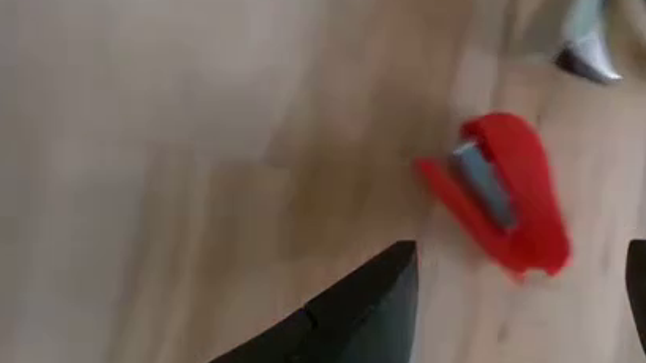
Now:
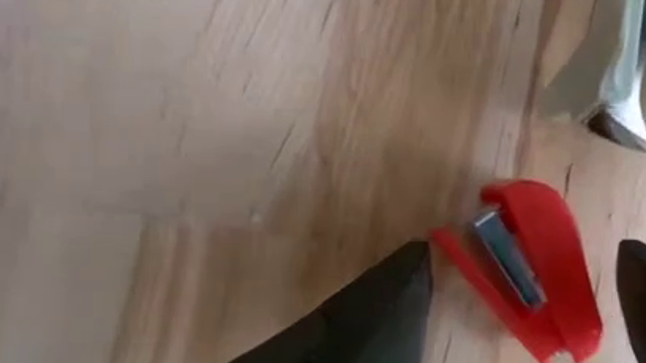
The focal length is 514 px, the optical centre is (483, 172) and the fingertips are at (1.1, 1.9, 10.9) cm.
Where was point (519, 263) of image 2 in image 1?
[496, 189]
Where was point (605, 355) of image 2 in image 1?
[576, 269]
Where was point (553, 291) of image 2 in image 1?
[526, 214]
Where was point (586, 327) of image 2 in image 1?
[557, 245]
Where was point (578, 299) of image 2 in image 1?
[550, 220]
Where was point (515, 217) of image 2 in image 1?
[492, 147]
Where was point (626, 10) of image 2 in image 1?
out of view
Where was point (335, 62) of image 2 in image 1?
[325, 10]
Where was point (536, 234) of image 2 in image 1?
[511, 163]
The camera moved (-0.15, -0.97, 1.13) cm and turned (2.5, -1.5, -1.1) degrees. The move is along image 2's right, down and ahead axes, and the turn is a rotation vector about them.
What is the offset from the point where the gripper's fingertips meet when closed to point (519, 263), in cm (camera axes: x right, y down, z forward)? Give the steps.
In image 1: (496, 189)
Lens distortion: small
Corrected for the turn = (496, 189) rotated by (-2.5, 1.5, 1.1) degrees = (509, 212)
Parallax in y = 212 - 263 = -51 px
Pixels from centre = 212 - 172 = 40 px
Depth = (focal length * move down - pixels from centre * move ahead) / parallax = (514 * (-0.97) - 40 * 1.13) / (-51) = (-498.58 - 45.2) / (-51) = -543.78 / (-51) = 10.7 cm
Right of the camera = (x - centre x) * depth / focal length = (519 - 483) * 10.7 / 514 = 0.7 cm
Down from the camera = (y - centre y) * depth / focal length = (263 - 172) * 10.7 / 514 = 1.9 cm
Offset = (right, down, depth) - fingertips = (0.7, 1.9, 10.7) - (1.1, 1.9, 10.9) = (-0.4, 0.0, -0.2) cm
Would the fingertips close on that exact spot? yes
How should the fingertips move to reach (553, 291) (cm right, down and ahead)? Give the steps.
In image 1: (526, 214)
Lens distortion: small
Corrected for the turn = (526, 214) rotated by (-2.5, 1.5, 1.1) degrees = (539, 238)
Parallax in y = 238 - 291 = -53 px
Pixels from centre = 238 - 172 = 66 px
Depth = (focal length * move down - pixels from centre * move ahead) / parallax = (514 * (-0.97) - 66 * 1.13) / (-53) = (-498.58 - 74.58) / (-53) = -573.16 / (-53) = 10.8 cm
Right of the camera = (x - centre x) * depth / focal length = (553 - 483) * 10.8 / 514 = 1.5 cm
Down from the camera = (y - centre y) * depth / focal length = (291 - 172) * 10.8 / 514 = 2.5 cm
Offset = (right, down, depth) - fingertips = (1.5, 2.5, 10.8) - (1.1, 1.9, 10.9) = (0.4, 0.6, -0.1) cm
Would the fingertips close on that exact spot? yes
